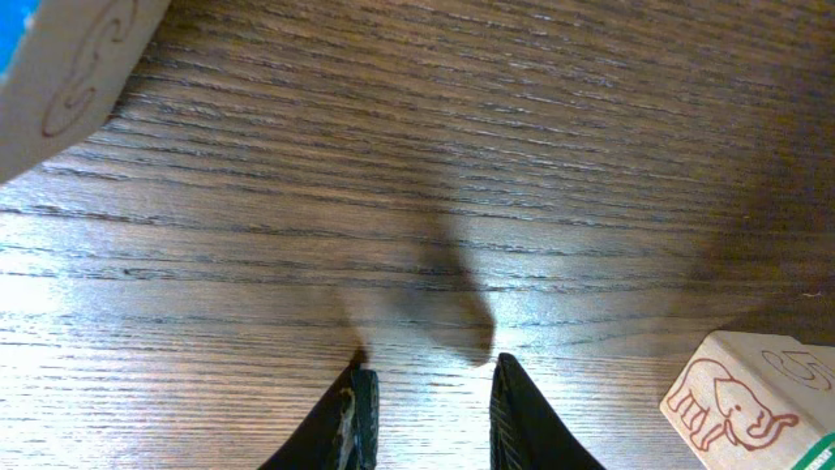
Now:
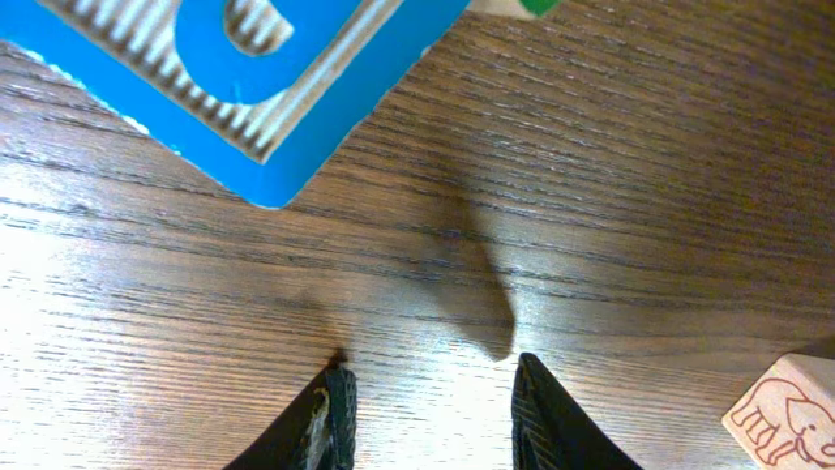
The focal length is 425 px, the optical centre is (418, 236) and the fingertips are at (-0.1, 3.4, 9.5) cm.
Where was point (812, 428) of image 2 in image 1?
[737, 409]
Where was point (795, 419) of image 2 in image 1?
[722, 400]
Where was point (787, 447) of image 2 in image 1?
[717, 430]
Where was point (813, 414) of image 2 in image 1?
[738, 394]
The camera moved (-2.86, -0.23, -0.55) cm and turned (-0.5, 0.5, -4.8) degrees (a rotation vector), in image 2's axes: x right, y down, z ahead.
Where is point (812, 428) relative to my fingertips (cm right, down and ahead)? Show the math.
Match in image 1: (737, 409)
Lens distortion: small
With the camera's turn undone = (737, 409) rotated by (0.5, -0.5, 4.8) degrees = (715, 429)
Parallax in x = 715 - 812 = -97 px
Pixels from centre = 715 - 418 = 297 px
Depth = (focal length * move right - pixels from centre * move ahead) / parallax = (425 * (-2.86) - 297 * (-0.55)) / (-97) = (-1215.5 - (-163.35)) / (-97) = -1052.15 / (-97) = 10.8 cm
Right of the camera = (x - centre x) * depth / focal length = (812 - 418) * 10.8 / 425 = 10.0 cm
Down from the camera = (y - centre y) * depth / focal length = (428 - 236) * 10.8 / 425 = 4.9 cm
Offset = (right, down, depth) - fingertips = (10.0, 4.9, 10.8) - (-0.1, 3.4, 9.5) = (10.1, 1.5, 1.3) cm
Between the fingers? no
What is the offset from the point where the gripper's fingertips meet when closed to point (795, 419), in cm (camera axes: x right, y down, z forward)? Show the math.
Match in image 1: (722, 400)
Lens distortion: small
With the camera's turn undone = (722, 400) rotated by (0.5, -0.5, 4.8) degrees = (701, 419)
Parallax in x = 701 - 795 = -94 px
Pixels from centre = 701 - 418 = 283 px
Depth = (focal length * move right - pixels from centre * move ahead) / parallax = (425 * (-2.86) - 283 * (-0.55)) / (-94) = (-1215.5 - (-155.65)) / (-94) = -1059.85 / (-94) = 11.3 cm
Right of the camera = (x - centre x) * depth / focal length = (795 - 418) * 11.3 / 425 = 10.0 cm
Down from the camera = (y - centre y) * depth / focal length = (419 - 236) * 11.3 / 425 = 4.9 cm
Offset = (right, down, depth) - fingertips = (10.0, 4.9, 11.3) - (-0.1, 3.4, 9.5) = (10.1, 1.5, 1.8) cm
Between the fingers? no
